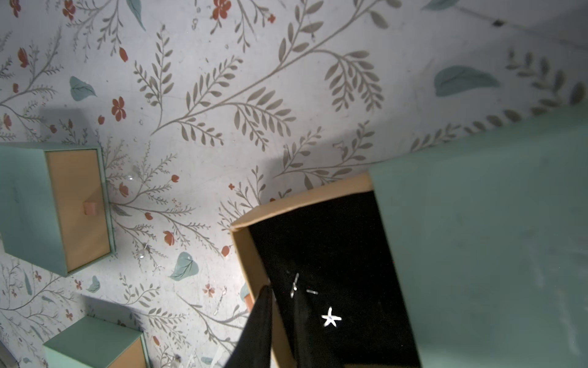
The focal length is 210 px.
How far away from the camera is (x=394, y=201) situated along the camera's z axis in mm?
72

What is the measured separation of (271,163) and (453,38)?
100mm

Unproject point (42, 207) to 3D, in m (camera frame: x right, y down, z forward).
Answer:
(-0.179, 0.019, 0.151)

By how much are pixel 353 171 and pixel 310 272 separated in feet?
0.179

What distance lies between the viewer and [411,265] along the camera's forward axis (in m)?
0.074

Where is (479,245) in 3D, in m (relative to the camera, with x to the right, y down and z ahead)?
(0.062, 0.019, 0.066)

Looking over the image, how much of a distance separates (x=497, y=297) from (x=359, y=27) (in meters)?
0.112

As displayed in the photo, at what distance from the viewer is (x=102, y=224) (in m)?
0.179

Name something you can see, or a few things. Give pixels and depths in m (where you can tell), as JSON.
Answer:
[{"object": "mint jewelry box", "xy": [493, 238], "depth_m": 0.064}, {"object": "earrings", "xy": [331, 317], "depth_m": 0.107}, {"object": "drawer", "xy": [251, 254]}]

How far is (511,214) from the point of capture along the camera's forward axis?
62 mm

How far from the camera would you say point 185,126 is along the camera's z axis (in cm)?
14.0

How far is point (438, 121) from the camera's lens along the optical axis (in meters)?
0.093

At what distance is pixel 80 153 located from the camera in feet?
0.523

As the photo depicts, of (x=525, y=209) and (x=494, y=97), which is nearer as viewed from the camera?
(x=525, y=209)

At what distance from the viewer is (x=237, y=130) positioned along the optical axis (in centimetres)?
12.8

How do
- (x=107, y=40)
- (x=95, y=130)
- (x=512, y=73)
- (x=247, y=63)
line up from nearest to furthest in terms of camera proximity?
1. (x=512, y=73)
2. (x=247, y=63)
3. (x=107, y=40)
4. (x=95, y=130)

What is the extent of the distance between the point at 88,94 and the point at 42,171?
0.064 metres

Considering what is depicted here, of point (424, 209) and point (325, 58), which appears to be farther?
point (325, 58)
